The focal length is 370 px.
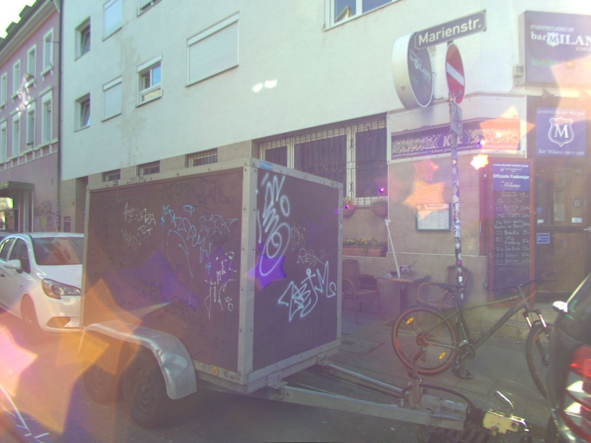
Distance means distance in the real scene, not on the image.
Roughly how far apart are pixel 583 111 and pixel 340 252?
4631mm

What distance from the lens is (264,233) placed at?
264cm

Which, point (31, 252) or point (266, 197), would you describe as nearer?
point (266, 197)

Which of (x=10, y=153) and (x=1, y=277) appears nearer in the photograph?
(x=1, y=277)

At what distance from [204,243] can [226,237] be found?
9.8 inches

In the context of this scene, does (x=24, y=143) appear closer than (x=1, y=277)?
No

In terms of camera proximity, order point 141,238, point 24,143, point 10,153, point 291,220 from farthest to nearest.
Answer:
point 10,153 > point 24,143 > point 141,238 > point 291,220

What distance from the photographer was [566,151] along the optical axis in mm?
5286

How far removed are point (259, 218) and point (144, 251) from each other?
4.29ft

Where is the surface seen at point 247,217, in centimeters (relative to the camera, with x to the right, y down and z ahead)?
(-33, -2, 255)

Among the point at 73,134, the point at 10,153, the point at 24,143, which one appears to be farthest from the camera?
the point at 10,153

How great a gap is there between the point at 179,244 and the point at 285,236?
2.85 ft

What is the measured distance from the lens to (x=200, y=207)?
113 inches

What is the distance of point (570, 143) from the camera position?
532cm

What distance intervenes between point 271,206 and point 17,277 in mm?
4739

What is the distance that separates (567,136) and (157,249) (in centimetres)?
577

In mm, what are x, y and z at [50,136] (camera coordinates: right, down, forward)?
(-11138, -3774, 17033)

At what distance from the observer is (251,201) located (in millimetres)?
2559

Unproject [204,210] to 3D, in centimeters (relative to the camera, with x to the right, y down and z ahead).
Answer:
(-70, -8, 286)

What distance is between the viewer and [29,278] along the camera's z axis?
5.05 meters

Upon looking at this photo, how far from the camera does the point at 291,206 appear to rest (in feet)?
9.55

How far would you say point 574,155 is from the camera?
5.30 metres

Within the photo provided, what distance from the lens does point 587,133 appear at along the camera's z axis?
17.4ft
